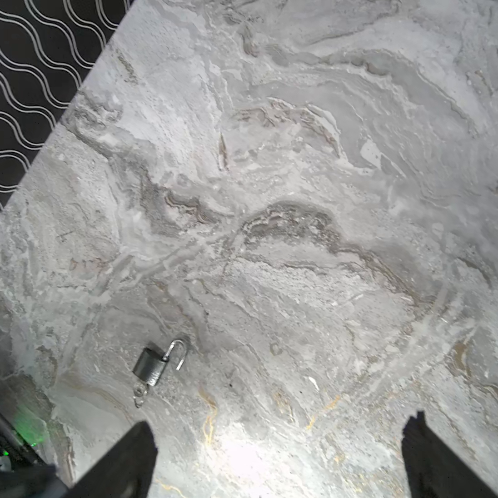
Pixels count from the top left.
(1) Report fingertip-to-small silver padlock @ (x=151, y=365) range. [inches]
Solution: 11.5
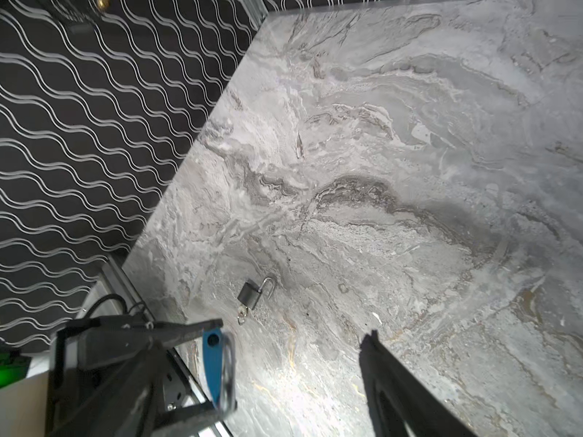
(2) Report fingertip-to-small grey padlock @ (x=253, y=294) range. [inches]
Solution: 11.9
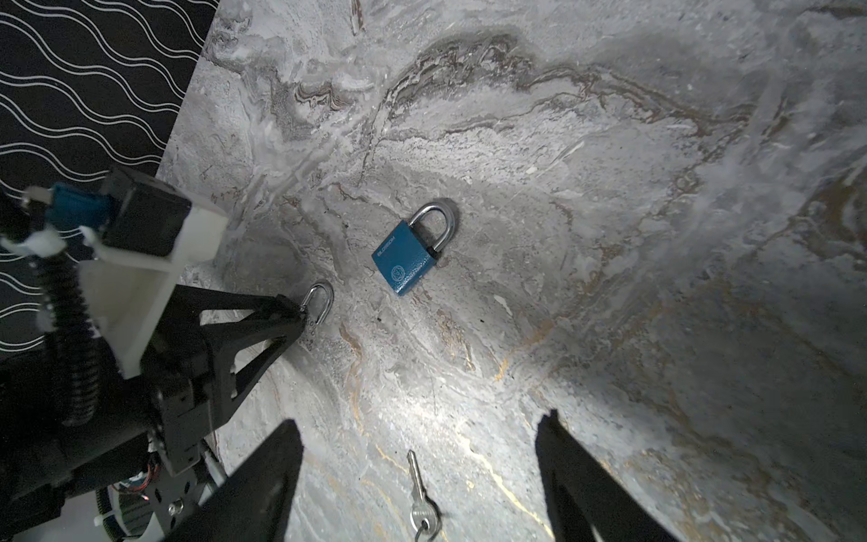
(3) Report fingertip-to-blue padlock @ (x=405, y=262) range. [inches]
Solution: 4.7
